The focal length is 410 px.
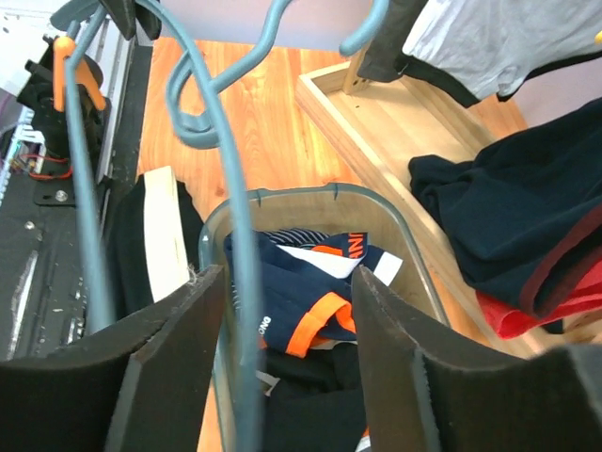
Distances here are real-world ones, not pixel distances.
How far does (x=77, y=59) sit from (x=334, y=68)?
0.394 meters

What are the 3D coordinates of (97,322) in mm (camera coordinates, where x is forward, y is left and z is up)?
(457, 230, -109)

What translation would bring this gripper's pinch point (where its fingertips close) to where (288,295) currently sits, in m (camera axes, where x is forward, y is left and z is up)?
(0.248, 0.008, -0.049)

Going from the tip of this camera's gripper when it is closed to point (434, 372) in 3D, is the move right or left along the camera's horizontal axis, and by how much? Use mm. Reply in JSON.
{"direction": "right", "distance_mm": 24}

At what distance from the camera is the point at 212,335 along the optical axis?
0.418ft

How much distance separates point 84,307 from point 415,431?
47.9 centimetres

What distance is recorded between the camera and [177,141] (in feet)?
2.003

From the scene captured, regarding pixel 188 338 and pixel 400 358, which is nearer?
pixel 400 358

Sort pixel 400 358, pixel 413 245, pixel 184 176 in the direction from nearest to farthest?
pixel 400 358 < pixel 413 245 < pixel 184 176

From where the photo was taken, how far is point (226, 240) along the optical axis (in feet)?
1.482

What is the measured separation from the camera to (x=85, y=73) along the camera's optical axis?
47.6 centimetres

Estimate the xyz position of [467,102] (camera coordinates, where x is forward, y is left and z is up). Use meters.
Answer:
(0.495, -0.205, 0.153)

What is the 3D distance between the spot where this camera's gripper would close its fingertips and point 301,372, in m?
0.265

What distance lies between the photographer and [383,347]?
92mm

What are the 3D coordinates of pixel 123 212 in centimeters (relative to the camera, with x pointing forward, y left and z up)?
(51.7, 22.6, 1.7)

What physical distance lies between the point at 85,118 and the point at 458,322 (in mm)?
548

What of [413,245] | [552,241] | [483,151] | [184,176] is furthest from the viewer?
[483,151]

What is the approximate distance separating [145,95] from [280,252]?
1.284ft

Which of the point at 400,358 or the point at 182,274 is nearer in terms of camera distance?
the point at 400,358

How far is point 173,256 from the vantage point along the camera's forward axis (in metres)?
0.491

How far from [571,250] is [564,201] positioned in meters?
0.175

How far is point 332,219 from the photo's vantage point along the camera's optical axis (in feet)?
1.765

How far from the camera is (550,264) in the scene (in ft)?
1.163

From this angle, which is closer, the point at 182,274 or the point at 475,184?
the point at 182,274

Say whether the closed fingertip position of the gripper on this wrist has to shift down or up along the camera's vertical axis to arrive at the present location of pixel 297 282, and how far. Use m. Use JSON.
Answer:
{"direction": "down", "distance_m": 0.037}

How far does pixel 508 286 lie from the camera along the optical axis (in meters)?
0.398

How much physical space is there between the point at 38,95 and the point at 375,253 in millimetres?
409
